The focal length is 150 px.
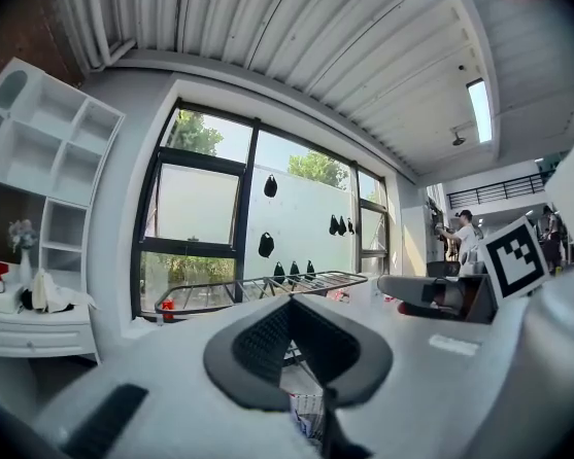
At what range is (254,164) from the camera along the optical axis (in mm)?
1480

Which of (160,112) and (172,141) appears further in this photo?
(172,141)

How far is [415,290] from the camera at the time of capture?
0.136 m

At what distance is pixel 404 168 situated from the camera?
2536 millimetres

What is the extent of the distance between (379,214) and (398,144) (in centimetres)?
128.1

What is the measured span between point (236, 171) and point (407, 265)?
2.876 metres

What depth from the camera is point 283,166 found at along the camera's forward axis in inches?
68.93

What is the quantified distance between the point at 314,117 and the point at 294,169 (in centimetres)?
68.7

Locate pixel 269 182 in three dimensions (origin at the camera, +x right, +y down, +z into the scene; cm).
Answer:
(-19.2, -51.4, 164.8)

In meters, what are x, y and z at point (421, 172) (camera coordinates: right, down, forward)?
(3.091, -1.263, 2.760)

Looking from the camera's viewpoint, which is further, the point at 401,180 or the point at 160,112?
the point at 401,180

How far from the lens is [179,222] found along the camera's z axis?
1302 mm

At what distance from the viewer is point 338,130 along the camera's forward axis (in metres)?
1.752

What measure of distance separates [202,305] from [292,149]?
2.003 m

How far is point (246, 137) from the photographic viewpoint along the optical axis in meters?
1.555

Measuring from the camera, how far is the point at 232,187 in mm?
1512

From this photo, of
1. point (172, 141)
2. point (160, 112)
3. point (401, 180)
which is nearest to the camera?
point (160, 112)
